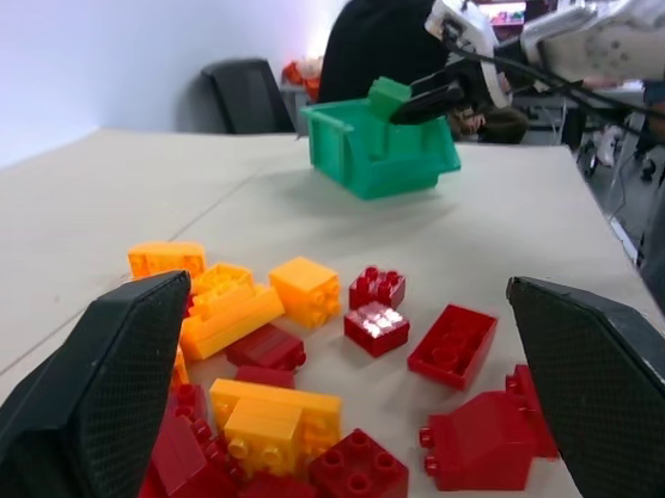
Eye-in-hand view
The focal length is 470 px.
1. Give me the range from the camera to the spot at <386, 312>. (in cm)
31 centimetres
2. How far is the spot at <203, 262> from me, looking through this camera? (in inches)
14 inches
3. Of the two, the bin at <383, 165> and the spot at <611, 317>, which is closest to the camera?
the spot at <611, 317>
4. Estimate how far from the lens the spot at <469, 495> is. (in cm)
21 centimetres
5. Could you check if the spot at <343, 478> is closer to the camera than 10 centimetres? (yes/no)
no
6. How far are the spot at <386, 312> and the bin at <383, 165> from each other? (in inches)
10 inches
